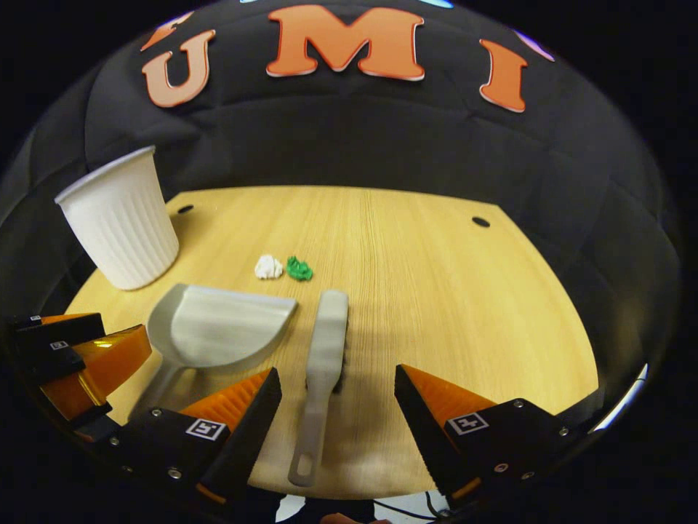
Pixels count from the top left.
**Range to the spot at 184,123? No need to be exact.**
about 0.37 m

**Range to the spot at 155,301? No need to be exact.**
about 0.28 m

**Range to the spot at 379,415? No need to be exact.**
about 0.18 m

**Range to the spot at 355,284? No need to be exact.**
about 0.32 m

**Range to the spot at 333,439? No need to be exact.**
about 0.16 m

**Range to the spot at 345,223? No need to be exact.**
about 0.43 m

